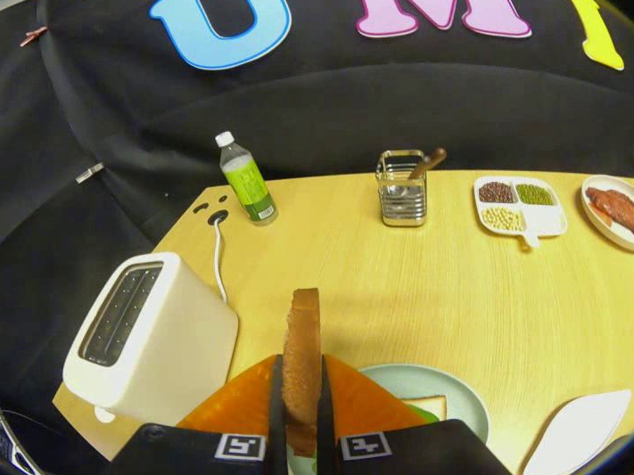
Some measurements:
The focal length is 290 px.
Is the gap between the camera and point (341, 104) smaller than 300 millimeters? (yes/no)
Answer: no
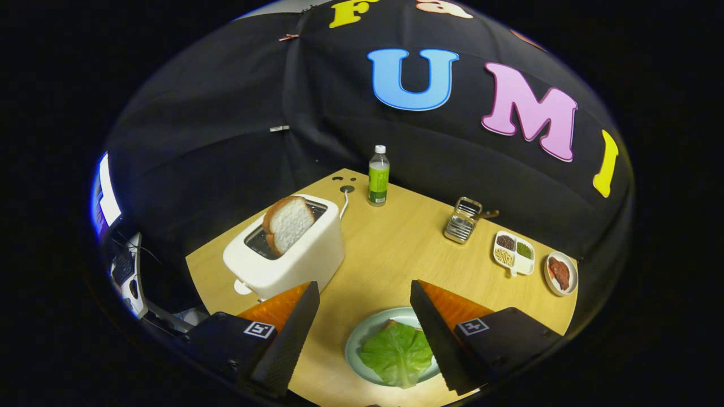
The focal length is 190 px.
Is the gap between the camera and the green bottle at (378, 176) smaller than 300 millimeters? (yes/no)
Answer: no
